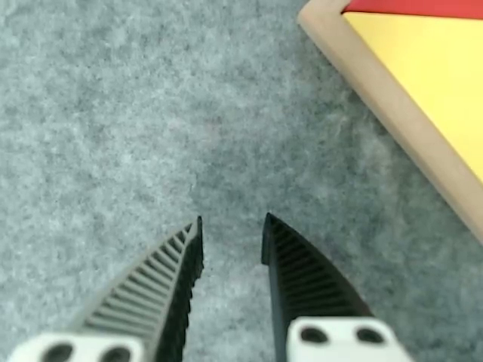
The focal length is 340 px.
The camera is 12.2 cm above the table.
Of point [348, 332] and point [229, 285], point [229, 285] is lower.
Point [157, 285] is 3.7 cm above the table.
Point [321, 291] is 4.0 cm above the table.
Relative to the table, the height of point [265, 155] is 0.0 cm.
